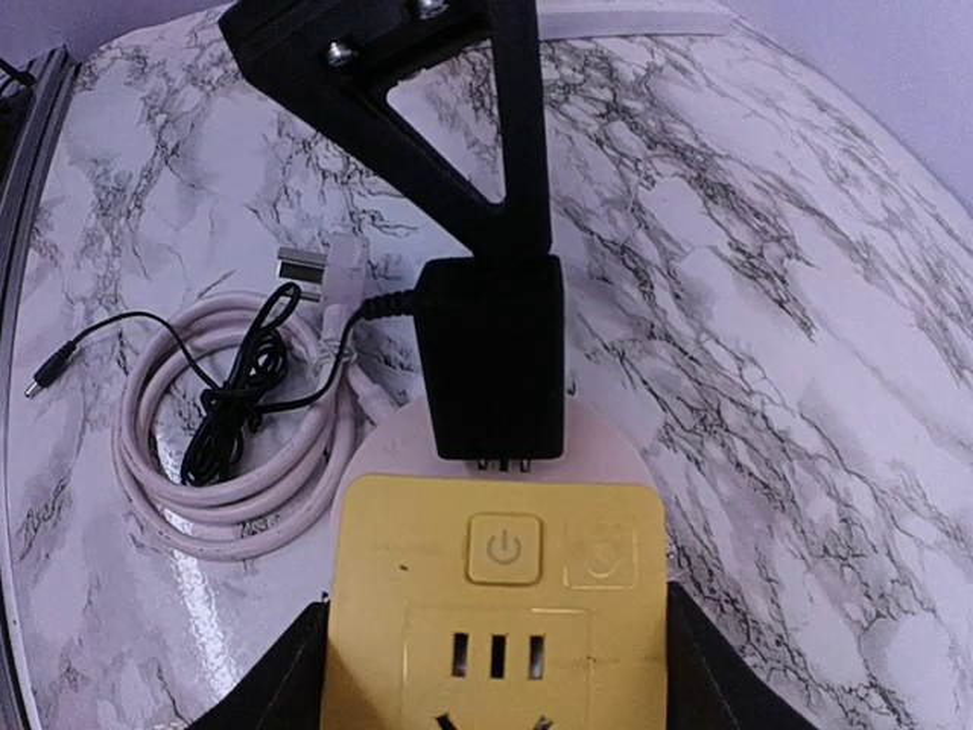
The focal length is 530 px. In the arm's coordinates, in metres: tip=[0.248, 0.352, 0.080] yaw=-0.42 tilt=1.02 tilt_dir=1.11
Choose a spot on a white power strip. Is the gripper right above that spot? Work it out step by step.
White power strip: pixel (566, 19)
Where the gripper would land: (480, 626)
Offset right in the picture ≈ 0.081 m
Offset up in the picture ≈ 0.411 m
Picture right, in the arm's axes = (cos(yaw), sin(yaw)) = (cos(-0.42), sin(-0.42)) = (0.913, -0.408)
Picture up, in the arm's axes = (-sin(yaw), cos(yaw)) = (0.408, 0.913)
Move = offset right × picture right + offset up × picture up = 0.081 × (0.913, -0.408) + 0.411 × (0.408, 0.913) = (0.242, 0.342) m
Goal = tip + move = (0.248, 0.352) + (0.242, 0.342) = (0.490, 0.694) m
Length of the move = √(0.242² + 0.342²) = 0.419 m
Lined up (within 0.02 m)? 0.419 ≥ 0.02, so no
